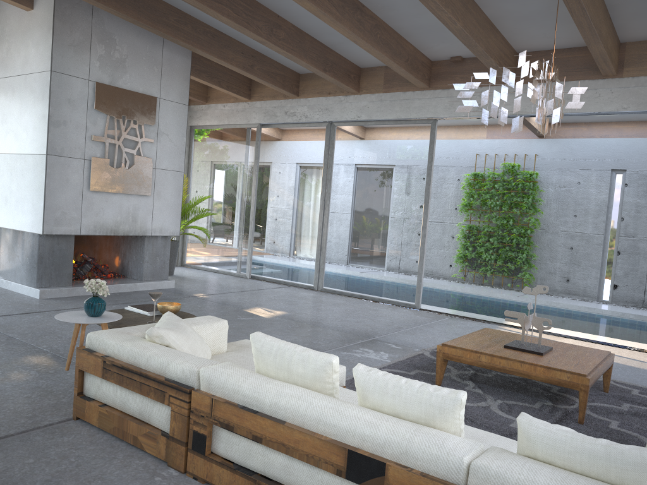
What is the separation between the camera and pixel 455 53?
742cm

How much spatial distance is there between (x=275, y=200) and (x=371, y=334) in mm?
4169

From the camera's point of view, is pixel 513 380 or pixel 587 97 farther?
pixel 587 97

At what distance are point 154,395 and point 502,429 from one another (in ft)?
7.19

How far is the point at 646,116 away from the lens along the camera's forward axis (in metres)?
9.85

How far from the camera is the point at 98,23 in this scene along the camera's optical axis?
6.92 m

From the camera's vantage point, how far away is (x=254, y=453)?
2459mm

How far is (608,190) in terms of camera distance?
10393 millimetres

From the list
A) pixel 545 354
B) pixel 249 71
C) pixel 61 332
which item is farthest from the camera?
pixel 249 71

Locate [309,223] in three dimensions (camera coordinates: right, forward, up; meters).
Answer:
(-0.24, 9.28, 0.32)

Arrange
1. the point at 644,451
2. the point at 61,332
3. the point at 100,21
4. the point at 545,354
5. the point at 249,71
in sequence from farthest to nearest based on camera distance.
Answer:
the point at 249,71, the point at 100,21, the point at 61,332, the point at 545,354, the point at 644,451

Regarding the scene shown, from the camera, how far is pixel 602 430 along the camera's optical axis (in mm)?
3731

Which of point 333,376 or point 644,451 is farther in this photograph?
point 333,376

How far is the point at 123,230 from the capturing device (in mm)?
7485

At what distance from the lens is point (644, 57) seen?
20.7 ft

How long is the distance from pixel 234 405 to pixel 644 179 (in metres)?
9.91

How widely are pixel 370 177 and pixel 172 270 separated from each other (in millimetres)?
3744

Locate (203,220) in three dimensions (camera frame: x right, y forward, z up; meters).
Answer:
(-2.29, 10.66, 0.41)

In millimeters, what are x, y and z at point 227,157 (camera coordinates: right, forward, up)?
(-1755, 10274, 1558)

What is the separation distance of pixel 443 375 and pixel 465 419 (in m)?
0.72

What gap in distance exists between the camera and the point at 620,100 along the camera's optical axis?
6468 mm

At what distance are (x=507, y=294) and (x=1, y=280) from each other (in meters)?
8.29

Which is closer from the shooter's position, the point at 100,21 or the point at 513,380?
the point at 513,380
